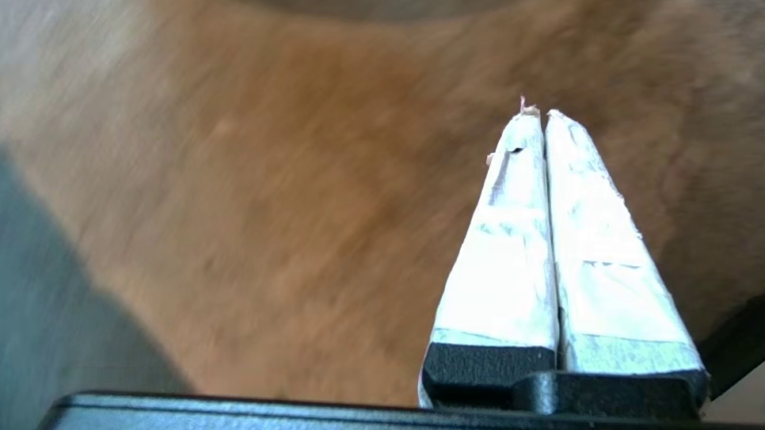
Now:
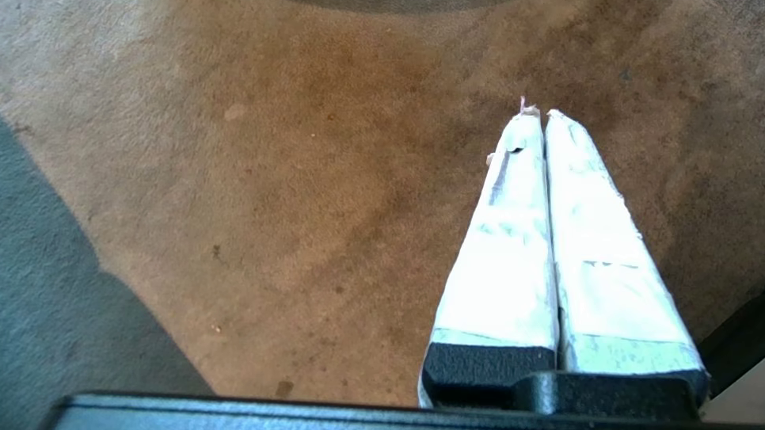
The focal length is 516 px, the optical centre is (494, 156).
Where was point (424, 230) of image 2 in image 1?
[416, 240]
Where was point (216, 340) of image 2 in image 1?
[211, 353]
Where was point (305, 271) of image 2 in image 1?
[298, 283]
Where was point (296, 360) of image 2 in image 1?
[292, 373]
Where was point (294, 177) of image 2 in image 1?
[285, 190]
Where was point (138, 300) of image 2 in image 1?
[132, 316]
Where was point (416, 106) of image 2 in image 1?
[406, 116]
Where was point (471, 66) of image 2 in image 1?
[460, 74]
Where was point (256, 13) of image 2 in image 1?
[243, 26]
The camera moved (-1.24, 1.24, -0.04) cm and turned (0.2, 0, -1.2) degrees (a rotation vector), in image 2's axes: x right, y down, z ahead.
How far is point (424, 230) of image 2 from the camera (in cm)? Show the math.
Match in image 1: (416, 240)
Lens distortion: small
Corrected for the turn = (416, 240) rotated by (-0.2, 0, 1.2) degrees = (414, 240)
Disparity in x = 414 − 424 = -10 px
Pixels from centre = 414 − 494 = -80 px
Depth = (focal length × move right − pixels from centre × move ahead) / disparity = (516 × (-1.24) − (-80) × (-0.04)) / (-10) = (-639.84 − 3.2) / (-10) = -643.04 / (-10) = 64.3 cm
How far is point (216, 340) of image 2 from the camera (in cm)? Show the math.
Match in image 1: (211, 353)
Lens distortion: small
Corrected for the turn = (211, 353) rotated by (-0.2, 0, 1.2) degrees = (207, 349)
Disparity in x = 207 − 216 = -9 px, too small to triangulate
Depth ≈ 63.3 cm
